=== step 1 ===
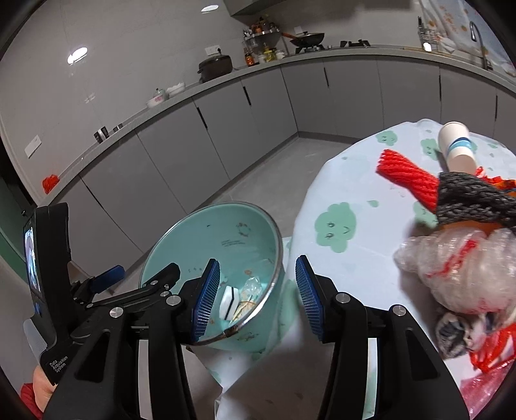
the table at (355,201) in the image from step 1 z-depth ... 0.215 metres
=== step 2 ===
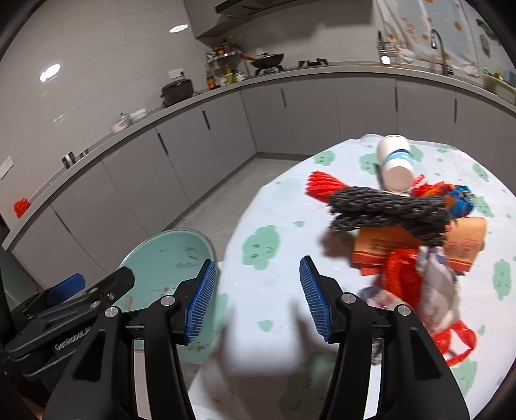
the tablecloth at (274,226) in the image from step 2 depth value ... 0.259 metres
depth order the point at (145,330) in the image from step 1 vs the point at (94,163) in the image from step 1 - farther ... the point at (94,163) in the image from step 1
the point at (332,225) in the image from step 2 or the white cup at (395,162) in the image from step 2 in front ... the point at (332,225) in the image from step 2
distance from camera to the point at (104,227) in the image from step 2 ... 0.907 metres
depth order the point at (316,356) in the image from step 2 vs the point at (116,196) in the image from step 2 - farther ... the point at (116,196) in the image from step 2
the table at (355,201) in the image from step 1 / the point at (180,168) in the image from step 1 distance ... 1.106 metres
